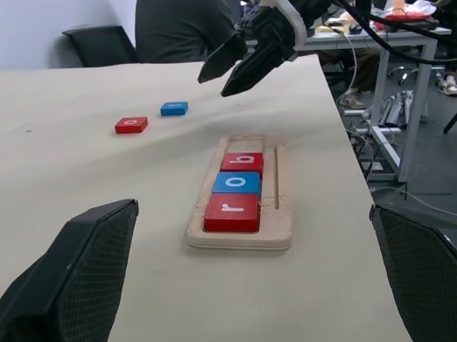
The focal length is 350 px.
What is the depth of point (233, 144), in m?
0.313
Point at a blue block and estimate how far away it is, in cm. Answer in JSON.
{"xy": [230, 183], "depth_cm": 23.9}
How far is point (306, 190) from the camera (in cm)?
24.7
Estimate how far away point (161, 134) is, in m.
0.367
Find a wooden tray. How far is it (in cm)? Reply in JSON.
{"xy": [273, 235], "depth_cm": 19.2}
